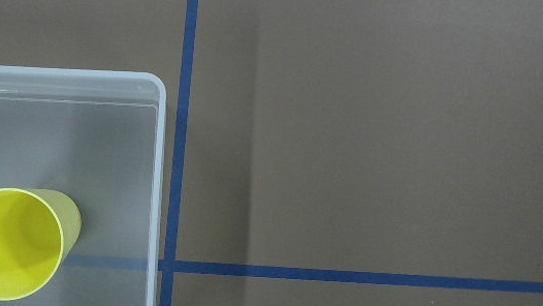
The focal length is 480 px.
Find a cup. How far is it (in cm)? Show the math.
Pixel: (9, 242)
Endpoints: (16, 188), (16, 299)
Size in pixels = 299 - 188 = 111 px
True size ≈ 8.6 cm
Distance = focal length * true size / size in pixels = 480 * 8.6 / 111 = 37.2 cm
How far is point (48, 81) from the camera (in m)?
0.397
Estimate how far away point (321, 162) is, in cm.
43.8
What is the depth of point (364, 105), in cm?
44.5
